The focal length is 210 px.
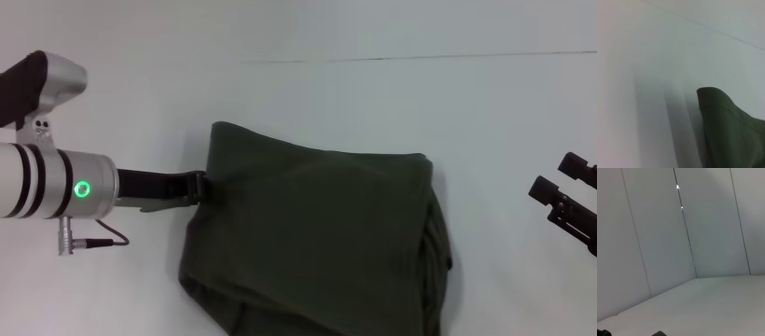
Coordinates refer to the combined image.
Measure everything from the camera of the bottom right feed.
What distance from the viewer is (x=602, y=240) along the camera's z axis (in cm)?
99.0

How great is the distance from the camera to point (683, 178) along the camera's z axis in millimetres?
1360

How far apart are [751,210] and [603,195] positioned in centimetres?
72.7

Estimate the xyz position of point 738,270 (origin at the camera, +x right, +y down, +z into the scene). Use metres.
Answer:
(0.324, 0.104, 1.192)

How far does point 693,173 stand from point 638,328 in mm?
958

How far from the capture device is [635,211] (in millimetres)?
1141

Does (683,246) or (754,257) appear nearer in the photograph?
(754,257)

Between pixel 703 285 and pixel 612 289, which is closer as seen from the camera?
pixel 612 289

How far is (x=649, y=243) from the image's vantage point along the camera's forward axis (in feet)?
3.865

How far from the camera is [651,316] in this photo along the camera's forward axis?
81.4 cm

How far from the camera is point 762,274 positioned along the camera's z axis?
109.3 cm

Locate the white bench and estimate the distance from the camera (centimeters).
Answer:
[732,308], 69.3 centimeters

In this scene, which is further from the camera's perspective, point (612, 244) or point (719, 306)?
point (612, 244)

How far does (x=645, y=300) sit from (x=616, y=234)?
1.202 ft

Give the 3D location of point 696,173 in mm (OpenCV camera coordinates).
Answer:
(96, -471, 1283)

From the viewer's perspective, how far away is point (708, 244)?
4.286ft

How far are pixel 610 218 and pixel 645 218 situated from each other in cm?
20.4

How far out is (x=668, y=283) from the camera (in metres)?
1.243
